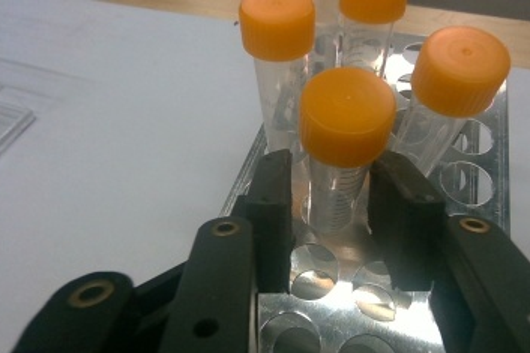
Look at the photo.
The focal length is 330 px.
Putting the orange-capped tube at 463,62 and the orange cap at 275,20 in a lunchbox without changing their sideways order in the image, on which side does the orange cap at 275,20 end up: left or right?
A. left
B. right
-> A. left
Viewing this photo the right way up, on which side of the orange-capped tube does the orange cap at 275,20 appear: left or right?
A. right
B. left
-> B. left
